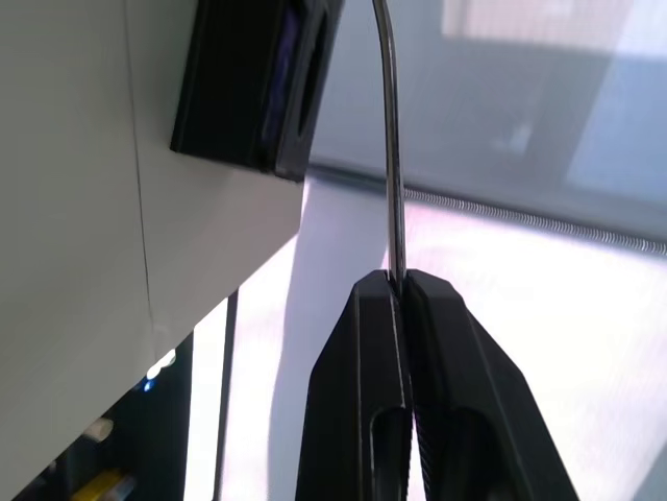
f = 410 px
lens-to-point <490, 359> distance: 66 millimeters
point <524, 391> distance from viewpoint: 63 millimeters
point <449, 335> depth from viewpoint: 68 millimeters
measured depth of point <400, 432>: 61 millimeters
camera-to-point <551, 446> distance: 58 millimeters
point <316, 398> distance from viewpoint: 64 millimeters
